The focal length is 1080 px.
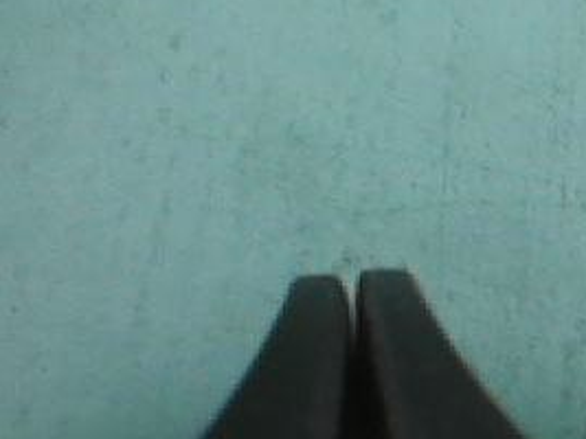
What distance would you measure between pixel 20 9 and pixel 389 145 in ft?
0.382

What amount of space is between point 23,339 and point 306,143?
0.097 metres

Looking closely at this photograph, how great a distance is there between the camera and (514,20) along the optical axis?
369 mm

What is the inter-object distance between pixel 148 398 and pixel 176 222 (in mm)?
45

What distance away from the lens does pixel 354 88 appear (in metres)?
0.329

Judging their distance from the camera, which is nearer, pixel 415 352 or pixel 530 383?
pixel 415 352

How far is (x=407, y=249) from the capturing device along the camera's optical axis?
0.326 metres

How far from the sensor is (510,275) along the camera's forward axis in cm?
34.3

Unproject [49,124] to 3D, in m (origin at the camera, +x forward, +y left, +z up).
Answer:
(0.280, 0.062, 0.025)

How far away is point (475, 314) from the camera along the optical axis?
1.093 ft

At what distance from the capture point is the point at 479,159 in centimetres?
34.7

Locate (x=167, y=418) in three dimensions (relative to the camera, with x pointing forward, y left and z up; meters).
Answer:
(0.280, 0.031, -0.048)

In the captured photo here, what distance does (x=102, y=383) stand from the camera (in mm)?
274

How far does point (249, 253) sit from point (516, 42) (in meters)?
0.132

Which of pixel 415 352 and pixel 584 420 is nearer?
pixel 415 352

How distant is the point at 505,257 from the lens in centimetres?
34.4

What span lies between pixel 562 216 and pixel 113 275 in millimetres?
157

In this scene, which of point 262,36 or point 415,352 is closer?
point 415,352

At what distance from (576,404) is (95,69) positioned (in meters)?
0.180

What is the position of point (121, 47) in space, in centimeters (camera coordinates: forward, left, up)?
(29.4, 4.7, 4.7)

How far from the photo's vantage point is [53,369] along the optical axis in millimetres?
269
